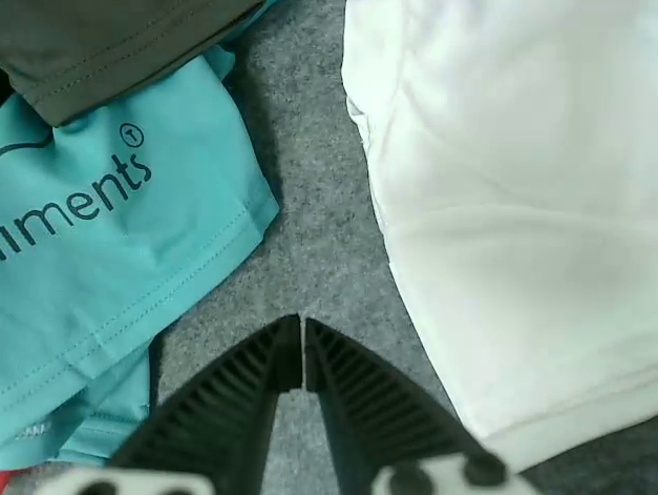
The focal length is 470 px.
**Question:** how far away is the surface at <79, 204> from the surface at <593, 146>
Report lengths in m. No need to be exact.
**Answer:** approx. 0.22 m

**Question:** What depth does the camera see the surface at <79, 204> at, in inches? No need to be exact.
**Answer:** approx. 8 in

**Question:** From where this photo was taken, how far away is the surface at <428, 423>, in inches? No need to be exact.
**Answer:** approx. 4 in

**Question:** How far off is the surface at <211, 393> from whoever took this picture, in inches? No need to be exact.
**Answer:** approx. 4 in

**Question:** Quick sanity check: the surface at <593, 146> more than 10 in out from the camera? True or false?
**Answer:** false

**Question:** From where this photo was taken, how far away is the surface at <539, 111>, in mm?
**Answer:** approx. 211 mm

